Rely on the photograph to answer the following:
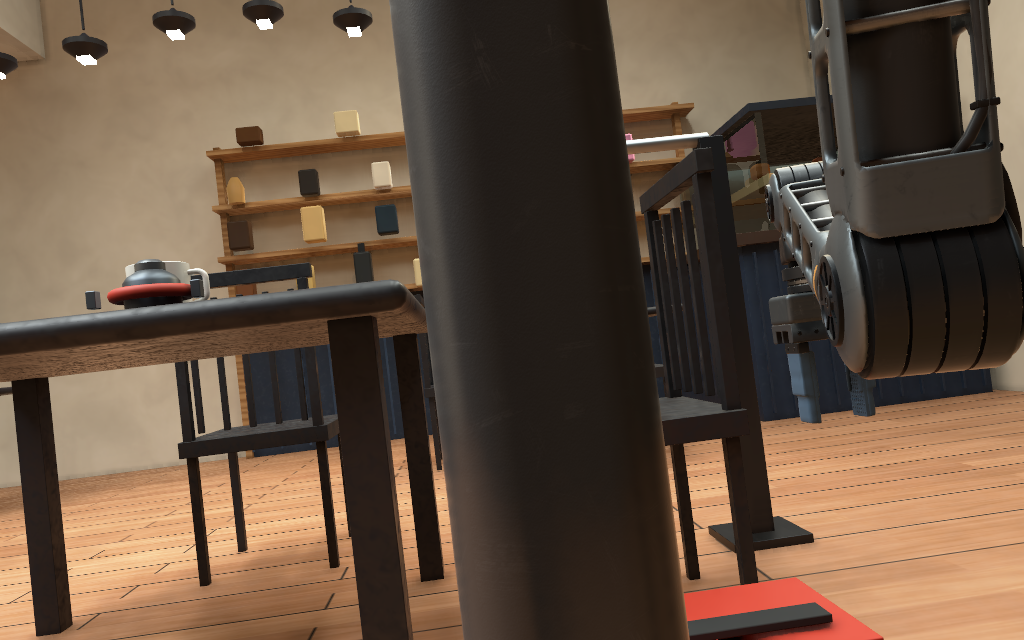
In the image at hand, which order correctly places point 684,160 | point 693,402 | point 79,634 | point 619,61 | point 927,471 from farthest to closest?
point 619,61
point 927,471
point 79,634
point 693,402
point 684,160

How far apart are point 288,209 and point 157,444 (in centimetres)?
213.0

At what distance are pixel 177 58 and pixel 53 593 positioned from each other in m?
5.167

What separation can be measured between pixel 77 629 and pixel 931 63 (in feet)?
7.799

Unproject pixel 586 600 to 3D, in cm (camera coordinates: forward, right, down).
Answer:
(16.0, 1.6, 6.0)

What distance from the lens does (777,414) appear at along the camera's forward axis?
14.602 ft

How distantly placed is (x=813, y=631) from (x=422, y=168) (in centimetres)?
106.6

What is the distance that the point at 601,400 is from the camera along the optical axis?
162mm

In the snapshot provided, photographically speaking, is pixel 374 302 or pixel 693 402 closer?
pixel 374 302

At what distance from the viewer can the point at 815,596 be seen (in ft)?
3.771

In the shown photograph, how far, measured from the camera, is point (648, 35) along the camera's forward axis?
20.844 ft

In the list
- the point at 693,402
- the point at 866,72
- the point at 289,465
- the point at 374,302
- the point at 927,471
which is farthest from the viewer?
the point at 289,465

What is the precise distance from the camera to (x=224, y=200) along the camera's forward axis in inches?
232.03

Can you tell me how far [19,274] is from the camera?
5931 millimetres

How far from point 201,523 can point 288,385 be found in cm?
365.6

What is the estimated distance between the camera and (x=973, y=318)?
0.412 metres

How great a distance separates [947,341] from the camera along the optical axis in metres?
0.421

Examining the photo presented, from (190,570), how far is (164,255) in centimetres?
408.5

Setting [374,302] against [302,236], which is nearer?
[374,302]

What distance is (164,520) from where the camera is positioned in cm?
357.1

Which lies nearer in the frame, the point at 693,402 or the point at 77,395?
the point at 693,402

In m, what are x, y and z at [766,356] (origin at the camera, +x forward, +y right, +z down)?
(4.408, 1.492, 0.214)

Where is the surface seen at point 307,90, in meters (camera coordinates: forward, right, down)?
(6.143, -1.671, -1.875)
